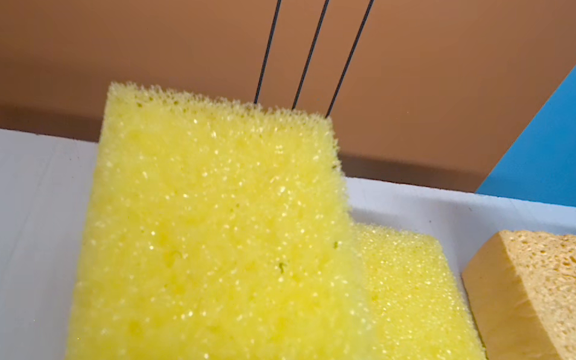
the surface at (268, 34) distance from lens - 364 mm
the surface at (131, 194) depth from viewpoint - 94 mm
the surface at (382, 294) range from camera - 179 mm
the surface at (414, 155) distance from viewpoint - 465 mm
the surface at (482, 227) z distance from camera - 271 mm
